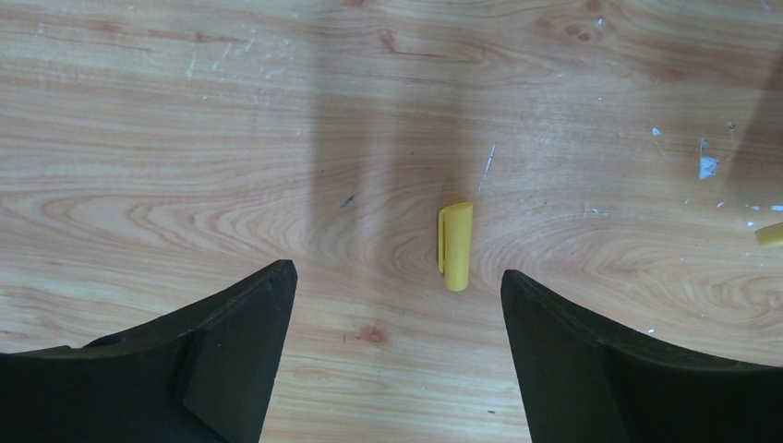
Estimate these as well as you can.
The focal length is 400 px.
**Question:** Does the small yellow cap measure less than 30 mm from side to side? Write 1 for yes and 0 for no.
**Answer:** 1

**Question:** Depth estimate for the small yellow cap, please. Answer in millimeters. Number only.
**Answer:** 178

